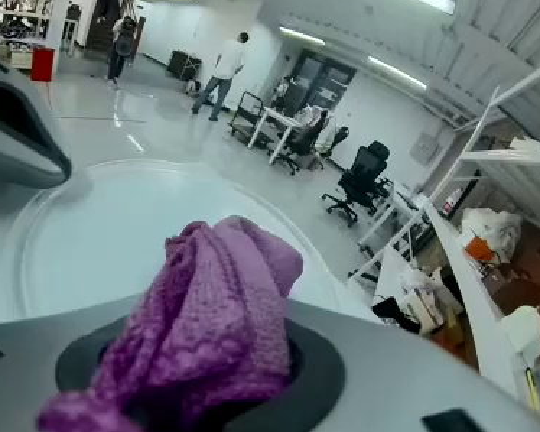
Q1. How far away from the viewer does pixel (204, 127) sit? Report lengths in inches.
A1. 135.1

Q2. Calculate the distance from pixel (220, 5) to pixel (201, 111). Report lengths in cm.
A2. 297.7

